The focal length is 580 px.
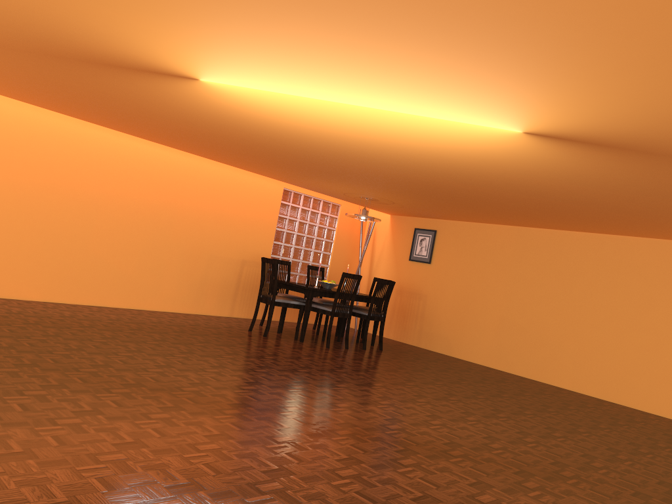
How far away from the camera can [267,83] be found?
3032 millimetres

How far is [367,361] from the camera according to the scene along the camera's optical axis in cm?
562

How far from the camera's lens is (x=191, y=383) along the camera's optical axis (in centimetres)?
347

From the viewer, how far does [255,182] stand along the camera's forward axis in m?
7.14

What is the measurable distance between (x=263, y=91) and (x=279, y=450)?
1870mm

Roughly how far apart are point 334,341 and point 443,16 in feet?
16.6

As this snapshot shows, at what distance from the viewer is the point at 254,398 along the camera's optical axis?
3407mm

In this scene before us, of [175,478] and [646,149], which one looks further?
[646,149]

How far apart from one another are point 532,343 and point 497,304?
0.62 metres

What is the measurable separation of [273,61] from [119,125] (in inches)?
117

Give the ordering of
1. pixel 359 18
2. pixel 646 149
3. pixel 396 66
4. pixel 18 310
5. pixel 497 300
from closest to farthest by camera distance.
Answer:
1. pixel 359 18
2. pixel 396 66
3. pixel 646 149
4. pixel 18 310
5. pixel 497 300

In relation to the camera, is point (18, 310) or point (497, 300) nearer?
point (18, 310)

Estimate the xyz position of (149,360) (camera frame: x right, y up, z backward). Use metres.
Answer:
(-1.24, -0.72, -3.88)

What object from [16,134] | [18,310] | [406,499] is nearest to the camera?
[406,499]

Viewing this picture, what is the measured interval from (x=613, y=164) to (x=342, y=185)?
3.30m

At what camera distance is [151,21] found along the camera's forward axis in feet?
8.03

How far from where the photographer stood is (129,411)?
272 centimetres

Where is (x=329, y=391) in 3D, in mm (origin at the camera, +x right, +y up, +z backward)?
(-47, -948, -3958)

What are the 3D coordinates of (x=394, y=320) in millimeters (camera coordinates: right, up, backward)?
(809, -944, -8013)

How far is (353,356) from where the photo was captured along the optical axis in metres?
5.75

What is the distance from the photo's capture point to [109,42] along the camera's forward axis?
284cm

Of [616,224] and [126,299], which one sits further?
[126,299]

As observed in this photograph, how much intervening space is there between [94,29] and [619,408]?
5.46 m
